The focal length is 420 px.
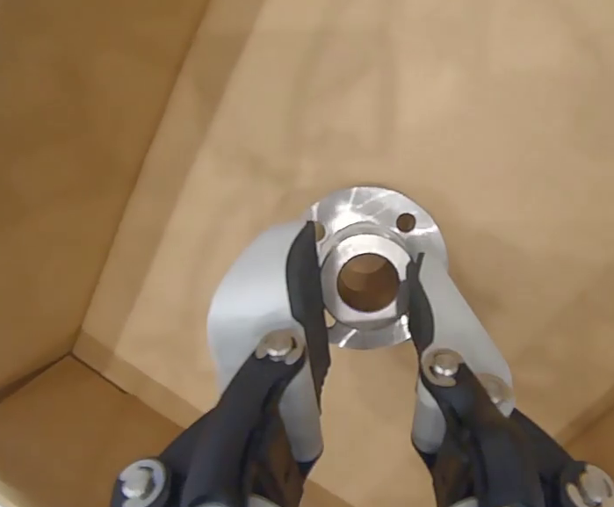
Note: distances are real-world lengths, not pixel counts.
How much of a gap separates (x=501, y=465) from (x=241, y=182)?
116mm

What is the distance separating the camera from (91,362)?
18.9 centimetres

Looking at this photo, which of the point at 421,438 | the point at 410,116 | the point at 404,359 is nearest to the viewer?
the point at 421,438

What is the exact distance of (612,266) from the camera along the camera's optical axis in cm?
12.9

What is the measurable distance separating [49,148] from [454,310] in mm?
116

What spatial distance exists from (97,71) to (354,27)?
0.240 feet

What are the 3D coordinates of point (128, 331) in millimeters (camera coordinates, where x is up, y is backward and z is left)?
(-34, -184, 76)

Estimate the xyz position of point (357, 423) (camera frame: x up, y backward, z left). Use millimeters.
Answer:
(-71, -174, -21)

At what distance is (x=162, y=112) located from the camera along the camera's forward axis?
0.15 meters

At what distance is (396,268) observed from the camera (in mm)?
131

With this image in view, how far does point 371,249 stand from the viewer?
129mm

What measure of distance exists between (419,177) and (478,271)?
0.04 m

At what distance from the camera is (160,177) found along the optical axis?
0.512 feet

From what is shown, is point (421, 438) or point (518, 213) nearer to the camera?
point (421, 438)

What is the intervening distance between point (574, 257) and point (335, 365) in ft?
0.31

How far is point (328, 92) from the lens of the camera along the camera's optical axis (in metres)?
0.13

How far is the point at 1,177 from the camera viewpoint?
0.11 meters

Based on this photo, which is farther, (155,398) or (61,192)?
(155,398)

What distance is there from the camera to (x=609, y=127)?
0.12 m

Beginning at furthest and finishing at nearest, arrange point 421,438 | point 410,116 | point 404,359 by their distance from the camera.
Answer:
point 404,359
point 410,116
point 421,438

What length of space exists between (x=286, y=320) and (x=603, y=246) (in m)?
0.10

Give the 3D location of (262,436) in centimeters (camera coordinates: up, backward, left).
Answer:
(-3.5, -8.1, 0.9)

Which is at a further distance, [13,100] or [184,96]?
[184,96]
